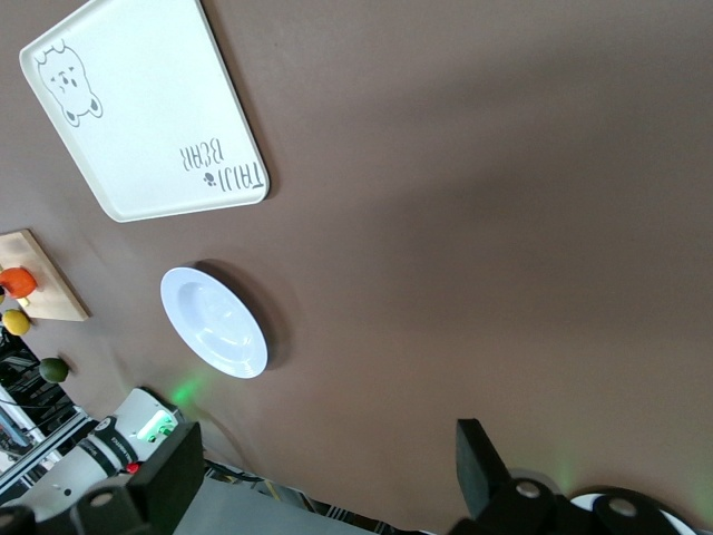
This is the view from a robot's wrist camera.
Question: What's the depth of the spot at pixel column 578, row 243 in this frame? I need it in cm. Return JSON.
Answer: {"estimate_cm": 37.7}

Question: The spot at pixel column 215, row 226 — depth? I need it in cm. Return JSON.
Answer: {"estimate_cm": 61.5}

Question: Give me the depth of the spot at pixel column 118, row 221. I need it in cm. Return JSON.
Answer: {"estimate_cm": 70.9}

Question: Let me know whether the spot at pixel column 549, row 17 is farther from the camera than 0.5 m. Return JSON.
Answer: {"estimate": false}

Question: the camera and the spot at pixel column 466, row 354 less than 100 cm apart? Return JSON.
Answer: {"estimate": true}

